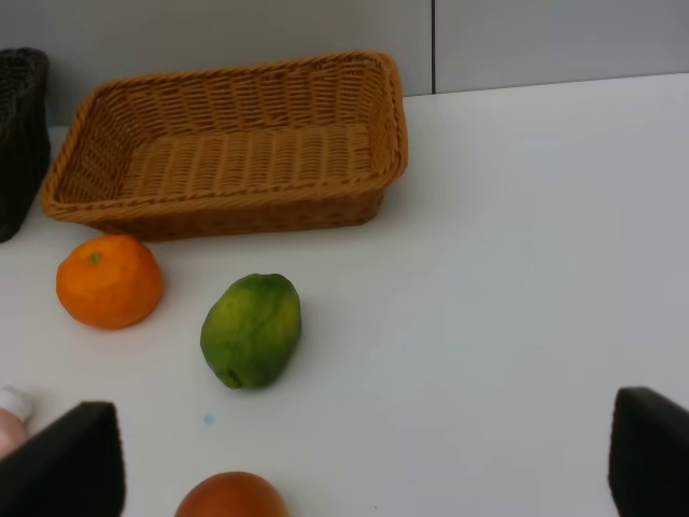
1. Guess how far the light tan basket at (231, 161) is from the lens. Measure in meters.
About 0.636 m
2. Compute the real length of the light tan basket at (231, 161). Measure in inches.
About 11.7 in
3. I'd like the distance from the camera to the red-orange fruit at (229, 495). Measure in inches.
About 13.7 in
